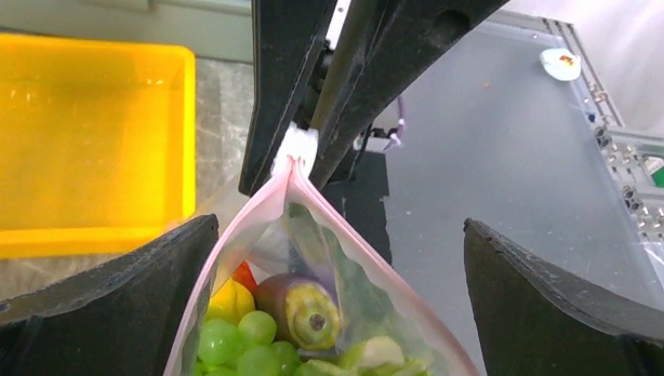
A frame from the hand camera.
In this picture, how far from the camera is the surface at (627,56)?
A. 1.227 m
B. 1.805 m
A
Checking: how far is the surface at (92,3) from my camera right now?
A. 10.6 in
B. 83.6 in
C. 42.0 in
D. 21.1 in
D
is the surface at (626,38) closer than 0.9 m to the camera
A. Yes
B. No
B
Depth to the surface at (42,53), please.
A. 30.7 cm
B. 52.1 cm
B
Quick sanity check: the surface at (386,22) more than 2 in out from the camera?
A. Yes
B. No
A
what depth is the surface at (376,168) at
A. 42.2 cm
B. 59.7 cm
B
